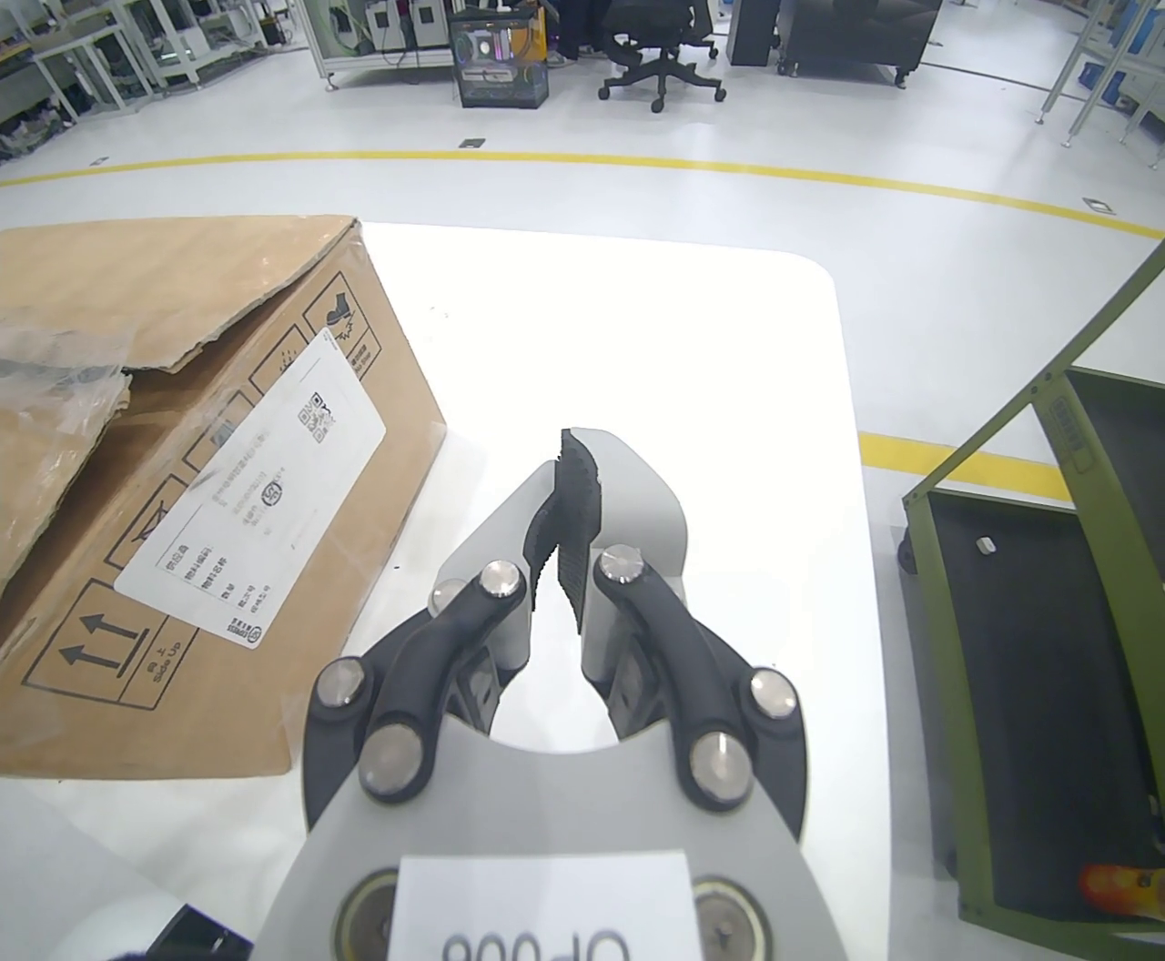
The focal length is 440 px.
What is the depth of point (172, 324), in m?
0.160
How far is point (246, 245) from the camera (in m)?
0.201
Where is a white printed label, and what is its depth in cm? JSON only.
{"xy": [251, 510], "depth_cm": 17.6}
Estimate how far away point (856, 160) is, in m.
1.814
